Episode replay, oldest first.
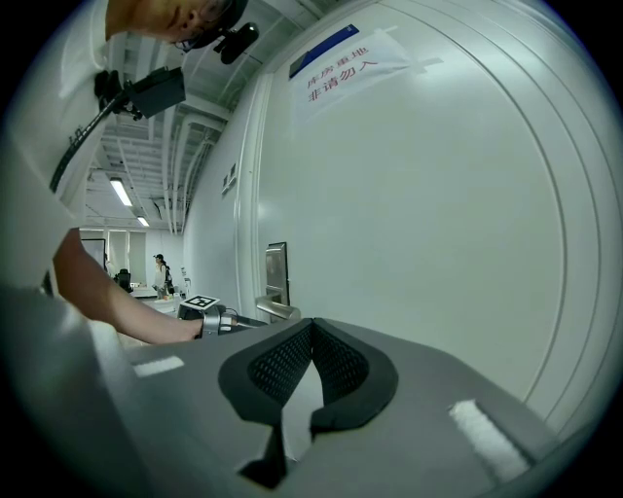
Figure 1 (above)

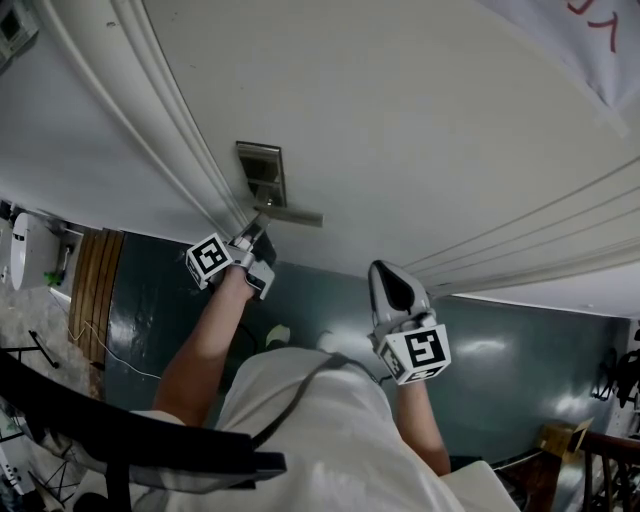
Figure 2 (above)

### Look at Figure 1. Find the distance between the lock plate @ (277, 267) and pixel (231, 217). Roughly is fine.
381 mm

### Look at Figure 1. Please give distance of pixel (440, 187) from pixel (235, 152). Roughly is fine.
788 mm

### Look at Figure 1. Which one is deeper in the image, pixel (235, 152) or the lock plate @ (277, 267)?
pixel (235, 152)

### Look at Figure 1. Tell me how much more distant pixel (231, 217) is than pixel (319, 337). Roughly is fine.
476 mm

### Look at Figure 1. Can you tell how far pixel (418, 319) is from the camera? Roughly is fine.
144 mm

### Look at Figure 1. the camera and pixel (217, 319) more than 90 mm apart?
yes

